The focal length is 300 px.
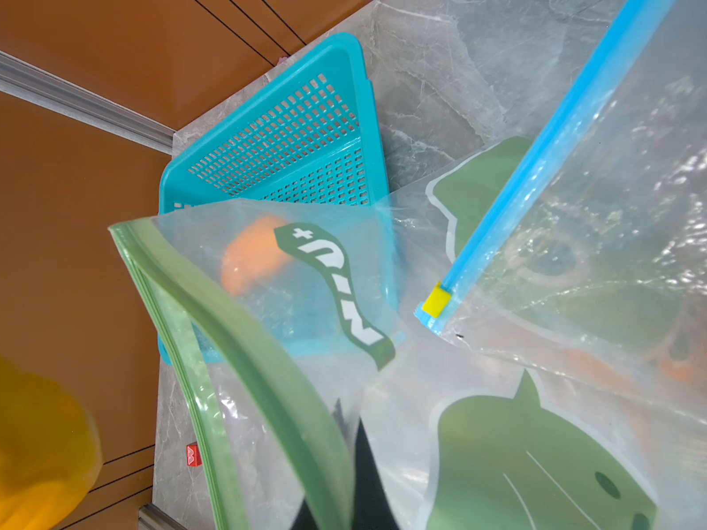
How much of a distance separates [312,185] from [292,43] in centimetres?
23.7

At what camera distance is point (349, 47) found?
25.6 centimetres

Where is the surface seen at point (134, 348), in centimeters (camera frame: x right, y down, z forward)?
(-44.8, 15.8, 59.6)

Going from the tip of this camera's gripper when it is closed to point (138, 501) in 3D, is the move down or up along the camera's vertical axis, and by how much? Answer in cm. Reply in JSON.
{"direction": "down", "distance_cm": 38.5}

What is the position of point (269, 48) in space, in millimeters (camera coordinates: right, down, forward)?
(-136, -325, 468)

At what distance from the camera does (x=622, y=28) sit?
0.09 metres

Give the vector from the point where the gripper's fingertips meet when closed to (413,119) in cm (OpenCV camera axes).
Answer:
(6.9, -20.2, 23.9)

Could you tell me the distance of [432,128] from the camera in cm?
32.2

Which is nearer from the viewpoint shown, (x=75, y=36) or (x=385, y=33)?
(x=385, y=33)

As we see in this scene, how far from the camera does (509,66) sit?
28.5cm

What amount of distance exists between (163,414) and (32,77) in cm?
59.4

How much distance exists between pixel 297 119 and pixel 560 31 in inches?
10.37

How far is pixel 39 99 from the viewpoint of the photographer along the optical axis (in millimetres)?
496

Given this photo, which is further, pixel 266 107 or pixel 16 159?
pixel 16 159

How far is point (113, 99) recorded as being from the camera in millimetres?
556

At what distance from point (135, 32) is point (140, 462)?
71.7 cm

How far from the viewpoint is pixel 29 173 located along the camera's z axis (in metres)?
0.49

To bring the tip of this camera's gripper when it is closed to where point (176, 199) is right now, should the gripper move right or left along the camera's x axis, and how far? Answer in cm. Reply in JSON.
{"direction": "left", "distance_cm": 26.3}

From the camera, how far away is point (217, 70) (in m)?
0.51

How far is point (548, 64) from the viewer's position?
0.27m

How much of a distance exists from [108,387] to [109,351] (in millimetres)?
62

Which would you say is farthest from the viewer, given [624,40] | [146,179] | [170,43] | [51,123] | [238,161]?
[146,179]

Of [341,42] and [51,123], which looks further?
[51,123]

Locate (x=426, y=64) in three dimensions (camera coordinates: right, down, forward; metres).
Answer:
(0.081, -0.210, 0.332)

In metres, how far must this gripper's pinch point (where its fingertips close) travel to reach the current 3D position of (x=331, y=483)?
0.03

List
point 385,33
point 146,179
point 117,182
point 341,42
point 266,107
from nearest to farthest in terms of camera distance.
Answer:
point 341,42, point 266,107, point 385,33, point 117,182, point 146,179

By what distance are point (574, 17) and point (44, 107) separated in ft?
2.57
